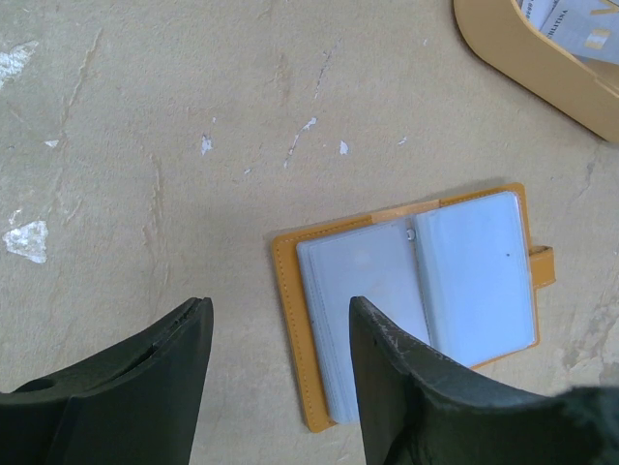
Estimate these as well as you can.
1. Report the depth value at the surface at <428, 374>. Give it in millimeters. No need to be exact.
79 millimetres
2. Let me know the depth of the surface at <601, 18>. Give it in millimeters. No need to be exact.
220 millimetres
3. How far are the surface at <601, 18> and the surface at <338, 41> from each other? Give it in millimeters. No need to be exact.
139 millimetres
